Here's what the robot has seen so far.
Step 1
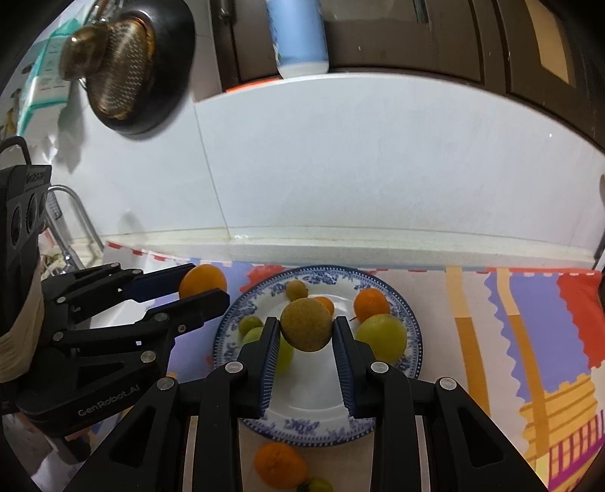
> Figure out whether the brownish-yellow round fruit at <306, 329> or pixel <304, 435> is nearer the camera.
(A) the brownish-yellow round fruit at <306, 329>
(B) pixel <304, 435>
(A)
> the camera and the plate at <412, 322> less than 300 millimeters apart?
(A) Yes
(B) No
(A)
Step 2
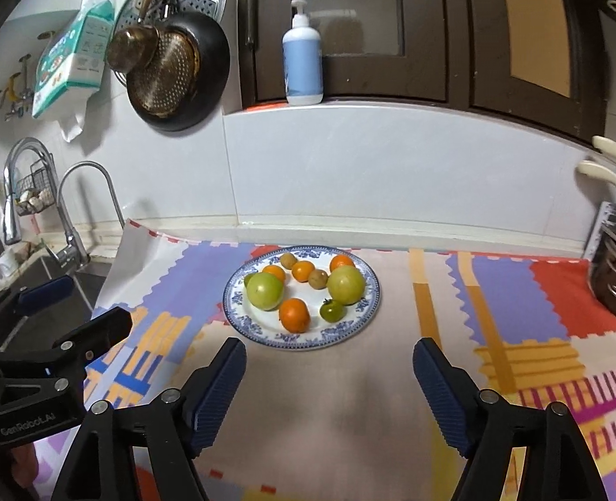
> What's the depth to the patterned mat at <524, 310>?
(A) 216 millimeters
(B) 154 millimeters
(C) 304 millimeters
(C)
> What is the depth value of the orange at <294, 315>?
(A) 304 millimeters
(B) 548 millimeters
(A)
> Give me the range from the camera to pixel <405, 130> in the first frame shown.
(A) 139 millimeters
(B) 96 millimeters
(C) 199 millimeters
(C)
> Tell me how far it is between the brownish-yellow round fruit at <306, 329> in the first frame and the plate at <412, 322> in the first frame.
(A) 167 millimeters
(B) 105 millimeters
(A)
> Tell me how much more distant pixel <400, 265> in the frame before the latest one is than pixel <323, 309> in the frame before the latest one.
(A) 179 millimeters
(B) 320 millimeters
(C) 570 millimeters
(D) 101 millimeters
(A)
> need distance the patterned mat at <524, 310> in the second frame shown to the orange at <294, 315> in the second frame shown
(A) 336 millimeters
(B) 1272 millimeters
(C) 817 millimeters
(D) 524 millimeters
(A)
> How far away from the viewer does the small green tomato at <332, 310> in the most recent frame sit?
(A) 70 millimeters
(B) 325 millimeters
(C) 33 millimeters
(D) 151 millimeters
(B)
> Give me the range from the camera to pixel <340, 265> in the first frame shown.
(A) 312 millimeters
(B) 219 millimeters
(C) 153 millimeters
(A)
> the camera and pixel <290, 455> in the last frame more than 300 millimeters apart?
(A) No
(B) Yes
(A)
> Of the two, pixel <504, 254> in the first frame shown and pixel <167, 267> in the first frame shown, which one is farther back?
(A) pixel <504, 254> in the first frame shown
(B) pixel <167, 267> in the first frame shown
(B)
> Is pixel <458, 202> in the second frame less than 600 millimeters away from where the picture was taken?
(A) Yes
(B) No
(A)
